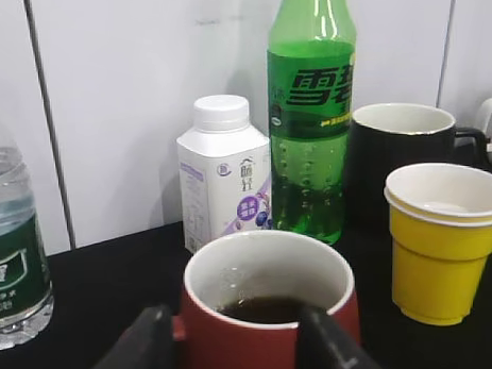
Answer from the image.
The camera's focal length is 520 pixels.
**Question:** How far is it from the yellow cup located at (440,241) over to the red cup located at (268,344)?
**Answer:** ~14.1 centimetres.

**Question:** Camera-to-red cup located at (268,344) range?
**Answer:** ~21.4 centimetres.

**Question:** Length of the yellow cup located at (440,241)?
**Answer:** ~10.2 centimetres.

